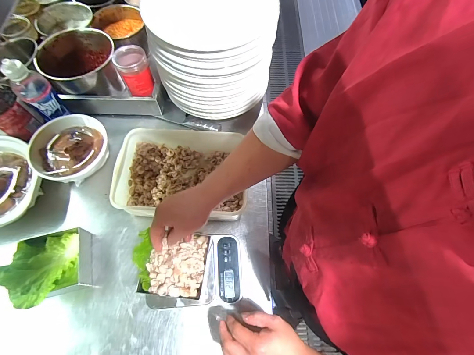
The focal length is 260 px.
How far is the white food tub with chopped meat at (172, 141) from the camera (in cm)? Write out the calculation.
Endpoints: (110, 183), (247, 191)
Actual size ≈ 32.7 cm
Size in the image = √((247 - 110)² + (191 - 183)²) = 137 px
Depth = focal length × actual size / size in the image = 260 × 32.7 / 137 = 62.1 cm
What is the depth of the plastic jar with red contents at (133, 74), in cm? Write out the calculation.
Endpoints: (124, 46), (146, 97)
Actual size ≈ 15.5 cm
Size in the image = √((146 - 124)² + (97 - 46)²) = 56 px
Depth = focal length × actual size / size in the image = 260 × 15.5 / 56 = 72.0 cm
